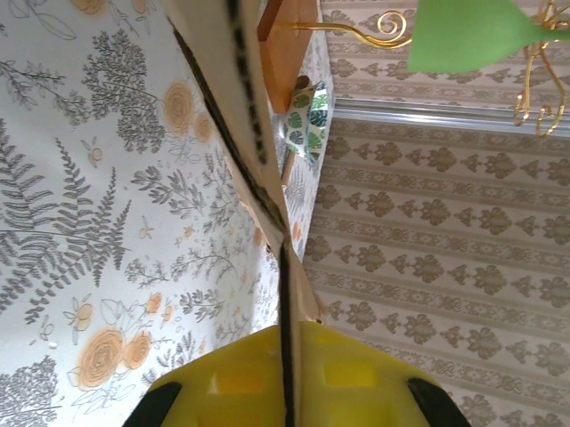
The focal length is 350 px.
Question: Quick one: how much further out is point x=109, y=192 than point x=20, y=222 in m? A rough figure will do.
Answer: 0.05

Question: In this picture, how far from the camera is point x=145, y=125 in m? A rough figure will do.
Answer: 0.25

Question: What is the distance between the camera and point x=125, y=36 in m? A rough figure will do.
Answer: 0.21

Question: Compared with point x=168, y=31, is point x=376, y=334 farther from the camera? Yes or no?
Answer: yes

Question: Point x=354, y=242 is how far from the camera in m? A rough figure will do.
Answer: 0.86

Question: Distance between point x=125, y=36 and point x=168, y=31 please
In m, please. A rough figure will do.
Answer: 0.05

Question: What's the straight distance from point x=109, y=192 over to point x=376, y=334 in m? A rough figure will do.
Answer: 0.71

